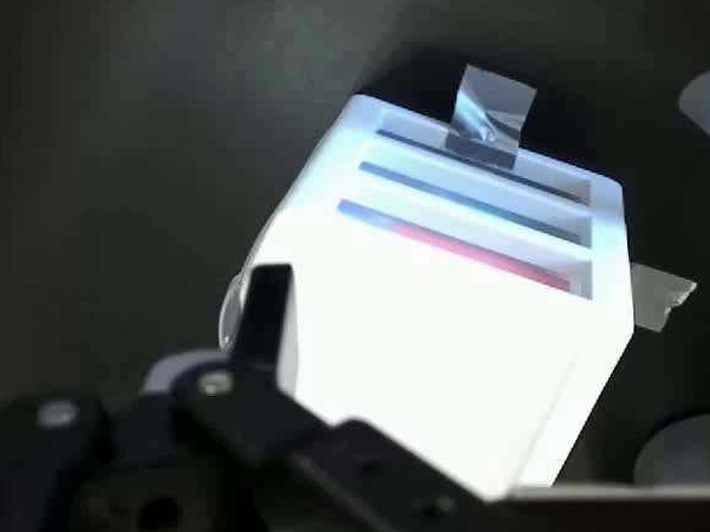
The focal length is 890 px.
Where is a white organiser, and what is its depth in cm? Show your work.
Position in the image: (455, 256)
Opposite edges: (278, 207), (613, 369)
Apparent size = sqrt((613 - 278)^2 + (369 - 207)^2) = 372 px
Real size: about 19.2 cm
Distance = focal length * real size / apparent size = 890 * 19.2 / 372 = 45.9 cm
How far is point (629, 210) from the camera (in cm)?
60.3
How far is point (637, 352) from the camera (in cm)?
65.2
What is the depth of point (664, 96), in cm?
56.3
